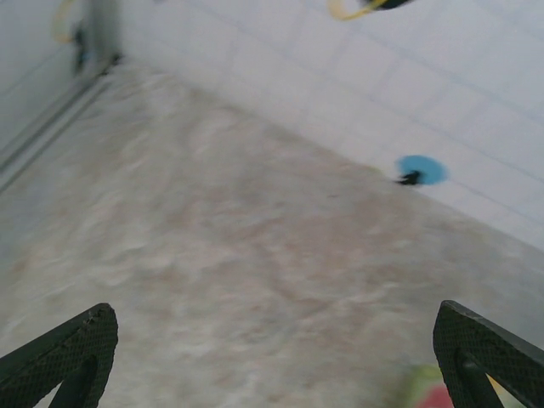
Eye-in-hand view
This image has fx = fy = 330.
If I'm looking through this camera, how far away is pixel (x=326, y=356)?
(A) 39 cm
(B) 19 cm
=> A
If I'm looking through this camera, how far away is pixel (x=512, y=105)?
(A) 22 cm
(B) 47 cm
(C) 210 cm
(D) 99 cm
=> B
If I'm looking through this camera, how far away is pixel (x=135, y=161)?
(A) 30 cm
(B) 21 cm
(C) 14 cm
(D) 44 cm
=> D
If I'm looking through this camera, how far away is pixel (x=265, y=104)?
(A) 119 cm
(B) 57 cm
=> B
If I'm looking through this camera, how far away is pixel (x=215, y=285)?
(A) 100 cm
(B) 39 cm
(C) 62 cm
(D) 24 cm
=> B
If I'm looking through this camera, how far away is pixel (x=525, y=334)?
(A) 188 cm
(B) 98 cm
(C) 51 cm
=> C
